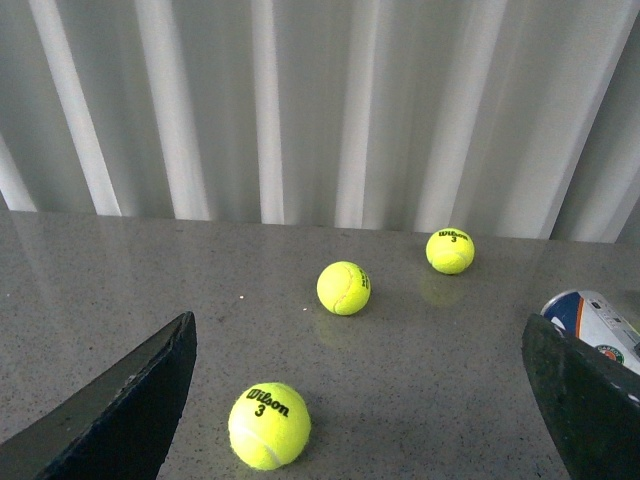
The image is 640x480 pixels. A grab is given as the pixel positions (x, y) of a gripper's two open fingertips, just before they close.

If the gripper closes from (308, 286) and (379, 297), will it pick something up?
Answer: Yes

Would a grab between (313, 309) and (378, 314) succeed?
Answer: No

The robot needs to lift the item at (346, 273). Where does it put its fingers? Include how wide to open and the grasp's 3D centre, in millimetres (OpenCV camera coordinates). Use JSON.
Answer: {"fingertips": [[309, 292], [378, 290]], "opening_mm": 88, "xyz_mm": [31, 56, 496]}

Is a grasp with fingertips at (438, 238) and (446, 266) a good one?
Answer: Yes

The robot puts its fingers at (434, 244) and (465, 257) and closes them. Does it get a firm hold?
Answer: No

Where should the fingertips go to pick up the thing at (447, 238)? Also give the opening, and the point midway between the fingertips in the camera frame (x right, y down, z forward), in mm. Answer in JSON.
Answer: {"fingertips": [[424, 240], [475, 262]], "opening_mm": 82, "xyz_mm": [193, 8, 592]}

